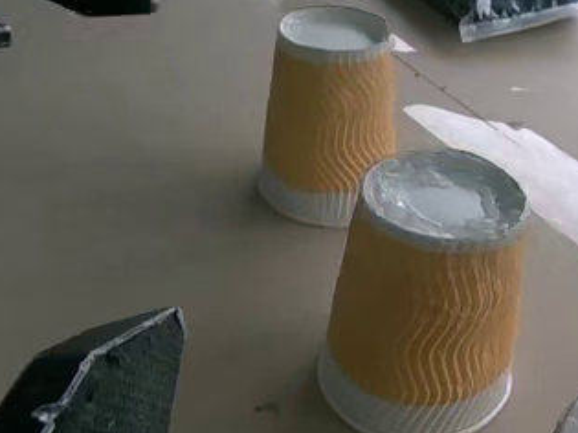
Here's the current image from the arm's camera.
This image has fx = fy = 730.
### How far does the spot at (489, 44) lie from the point of view of this shot? Report lengths in inches.
Estimated at 20.0 inches.

### How far does the spot at (114, 333) lie from the point of view of this shot? Report lengths in inches.
Estimated at 3.5 inches.

### How far does the spot at (433, 123) lie from the point of view of this shot? Report lengths in inches.
Estimated at 16.5 inches.

### How far does the spot at (331, 206) lie from the point of view of this shot? Report lengths in inches.
Estimated at 13.2 inches.

### How far does the spot at (66, 362) lie from the point of view of this shot? Report lengths in inches.
Estimated at 3.1 inches.

### How far does the spot at (61, 169) lie from the point of view of this shot? Report lengths in inches.
Estimated at 14.9 inches.

